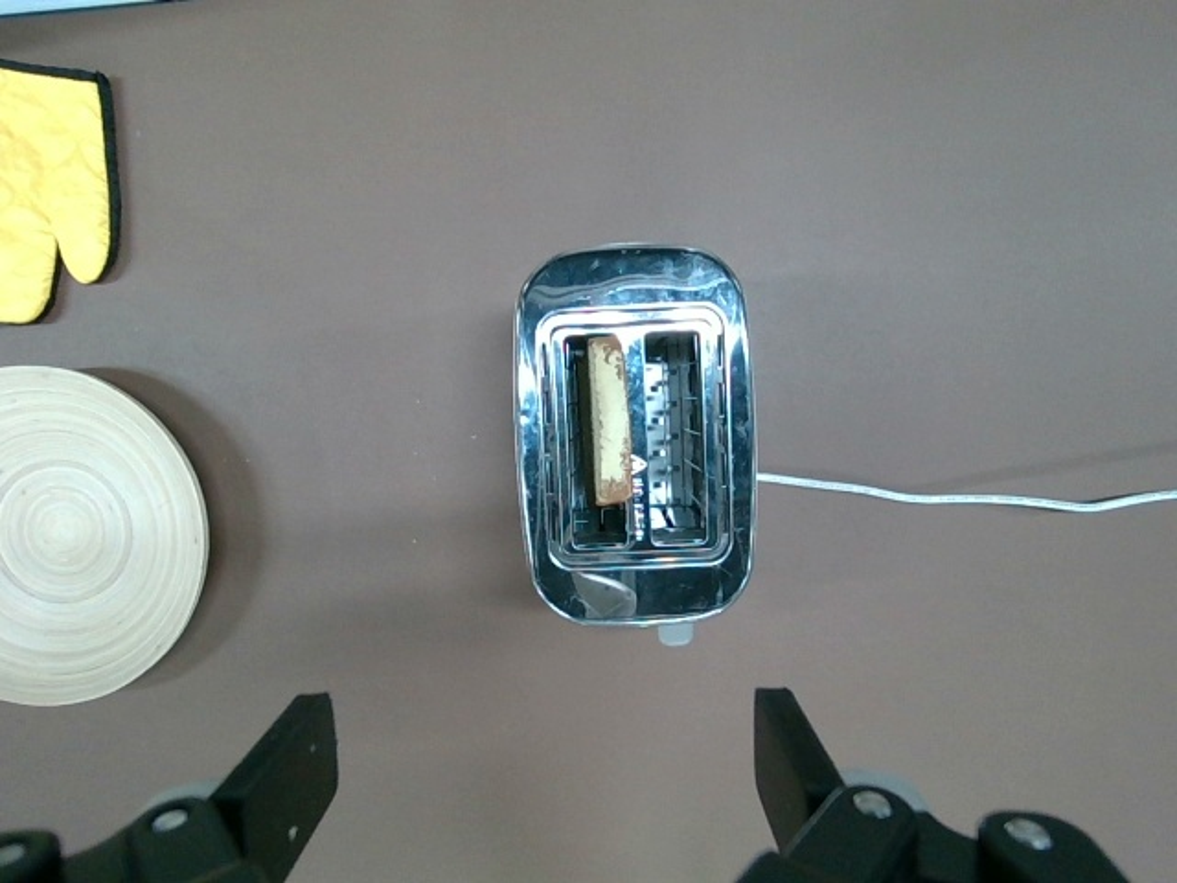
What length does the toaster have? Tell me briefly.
About 0.245 metres.
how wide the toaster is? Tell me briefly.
I'd say 0.154 metres.
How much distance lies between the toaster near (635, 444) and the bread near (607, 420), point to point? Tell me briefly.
0.031 metres
